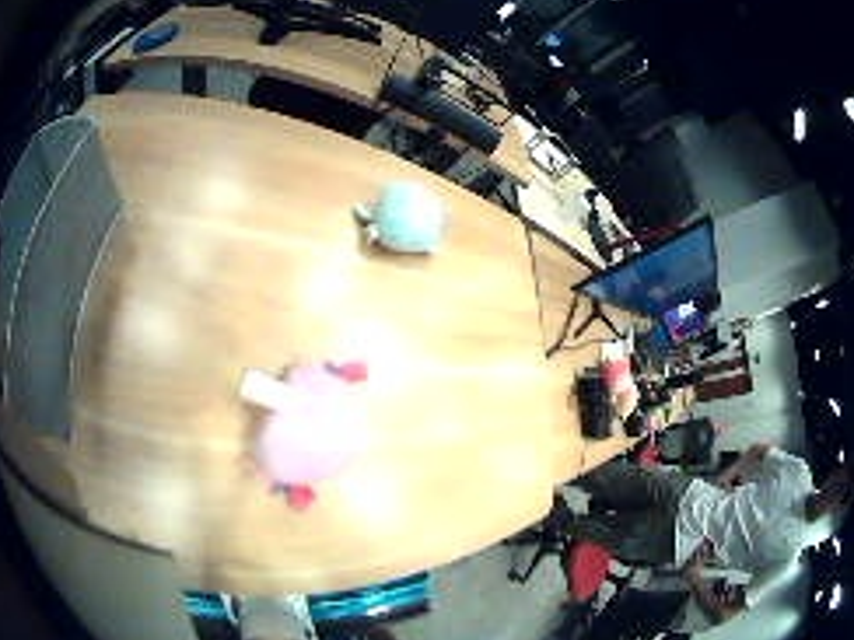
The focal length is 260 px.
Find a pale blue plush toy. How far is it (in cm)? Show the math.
Location: (407, 222)
Opposite edges: (400, 183), (400, 250)
Apparent size = 250 − 183 = 67 px
True size ≈ 10.1 cm
Depth = focal length × true size ÷ apparent size = 260 × 10.1 ÷ 67 = 39.2 cm
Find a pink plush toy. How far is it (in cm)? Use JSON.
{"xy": [313, 435], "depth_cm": 22.8}
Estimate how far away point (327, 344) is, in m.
0.33
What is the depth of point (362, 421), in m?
0.28
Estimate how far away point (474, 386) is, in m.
0.45
